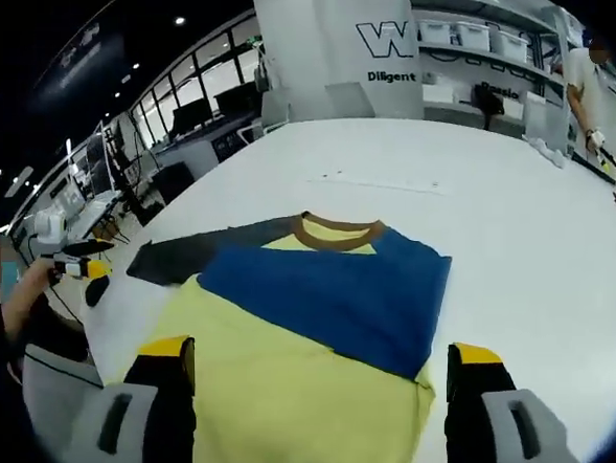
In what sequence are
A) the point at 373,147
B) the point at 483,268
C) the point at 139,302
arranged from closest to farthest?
the point at 483,268, the point at 139,302, the point at 373,147

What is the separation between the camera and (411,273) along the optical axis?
22.7 cm

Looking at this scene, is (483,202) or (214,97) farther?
(214,97)

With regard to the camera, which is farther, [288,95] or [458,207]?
[288,95]

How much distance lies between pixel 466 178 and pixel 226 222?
0.504m

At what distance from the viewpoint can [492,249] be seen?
225 mm

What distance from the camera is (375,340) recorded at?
0.182 metres

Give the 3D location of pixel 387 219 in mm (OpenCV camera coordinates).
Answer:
(120, -19, 319)

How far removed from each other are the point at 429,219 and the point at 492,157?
399 mm

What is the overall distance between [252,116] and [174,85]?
3120mm

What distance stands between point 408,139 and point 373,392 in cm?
65.3

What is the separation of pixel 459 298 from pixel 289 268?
211mm

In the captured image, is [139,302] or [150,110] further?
[150,110]

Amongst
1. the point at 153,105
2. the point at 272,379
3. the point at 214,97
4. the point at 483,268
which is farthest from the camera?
the point at 153,105

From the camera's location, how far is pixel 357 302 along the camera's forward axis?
0.720 ft

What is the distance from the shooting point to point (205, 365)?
195 millimetres

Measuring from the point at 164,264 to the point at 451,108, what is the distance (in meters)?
2.048

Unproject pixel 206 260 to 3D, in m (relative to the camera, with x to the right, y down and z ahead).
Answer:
(-0.167, 0.045, 0.333)

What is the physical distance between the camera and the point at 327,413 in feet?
0.463

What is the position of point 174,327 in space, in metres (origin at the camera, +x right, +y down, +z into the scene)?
(-0.186, 0.128, 0.242)

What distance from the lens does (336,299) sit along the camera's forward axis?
0.228 metres

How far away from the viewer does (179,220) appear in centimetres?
48.8

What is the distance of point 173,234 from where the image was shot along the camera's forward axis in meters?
0.442
